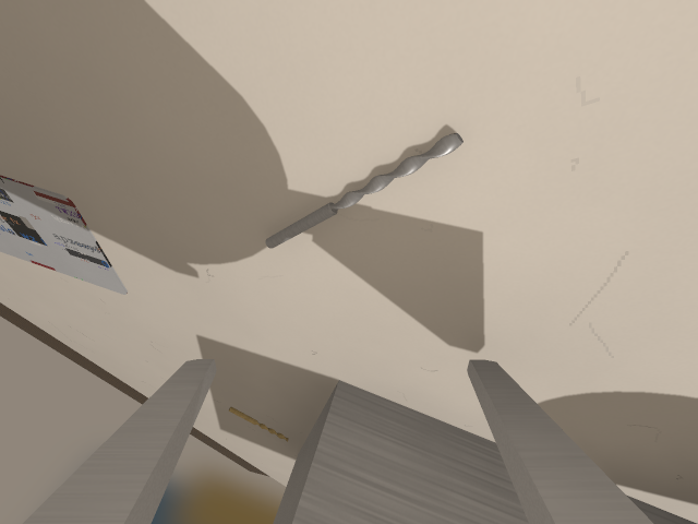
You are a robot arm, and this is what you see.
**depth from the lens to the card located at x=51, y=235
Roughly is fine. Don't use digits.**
Thirteen centimetres.

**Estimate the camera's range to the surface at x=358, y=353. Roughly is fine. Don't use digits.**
Twelve centimetres.

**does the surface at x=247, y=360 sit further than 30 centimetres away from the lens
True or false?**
False.

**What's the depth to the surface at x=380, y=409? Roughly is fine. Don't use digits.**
Fourteen centimetres.

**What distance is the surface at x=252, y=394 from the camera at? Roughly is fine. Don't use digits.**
Nineteen centimetres.

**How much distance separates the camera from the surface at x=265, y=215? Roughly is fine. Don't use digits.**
Nine centimetres.

